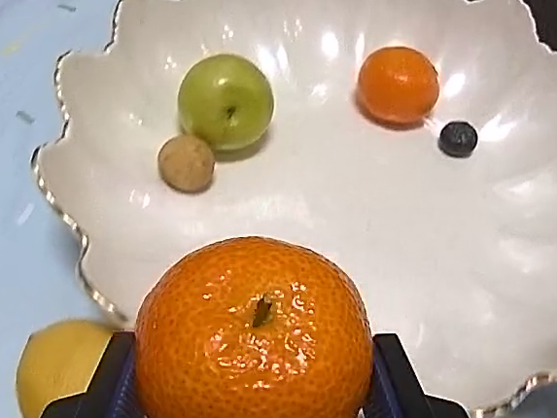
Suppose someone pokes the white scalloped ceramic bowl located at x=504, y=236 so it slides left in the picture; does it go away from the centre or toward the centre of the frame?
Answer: toward the centre
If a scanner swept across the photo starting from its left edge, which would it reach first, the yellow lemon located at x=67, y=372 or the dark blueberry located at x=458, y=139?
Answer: the yellow lemon
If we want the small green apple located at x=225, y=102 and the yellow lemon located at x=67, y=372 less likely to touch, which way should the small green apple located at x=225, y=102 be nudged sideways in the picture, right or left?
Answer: right
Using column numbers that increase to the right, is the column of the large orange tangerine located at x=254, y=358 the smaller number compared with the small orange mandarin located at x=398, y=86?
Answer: yes
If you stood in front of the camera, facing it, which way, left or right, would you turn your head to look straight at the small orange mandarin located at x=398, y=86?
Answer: left
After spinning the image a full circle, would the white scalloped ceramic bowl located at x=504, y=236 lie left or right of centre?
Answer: right
